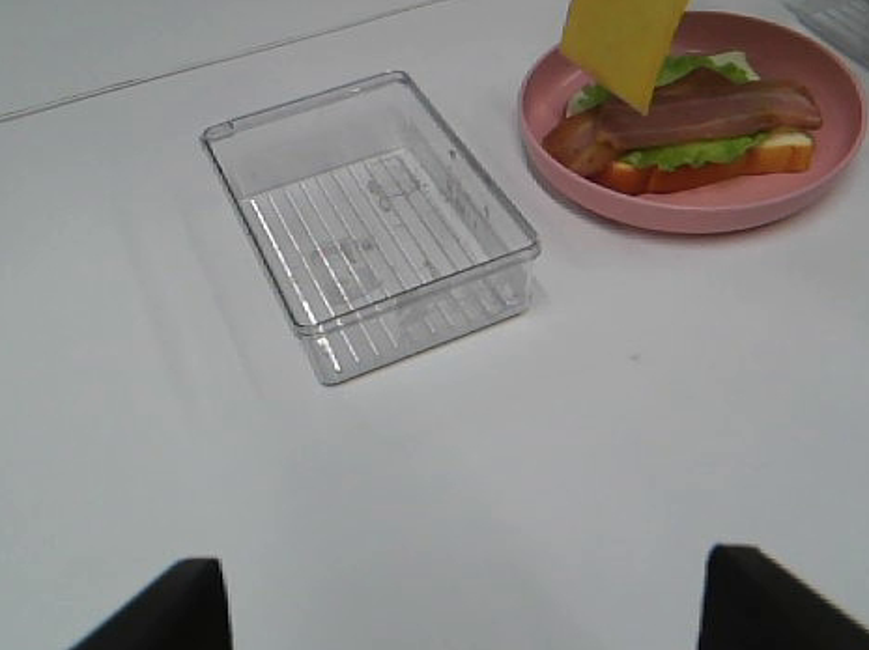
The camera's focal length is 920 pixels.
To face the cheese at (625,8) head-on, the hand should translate 3.7 in to the right and 3.1 in up.
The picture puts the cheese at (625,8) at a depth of 19.1 in.
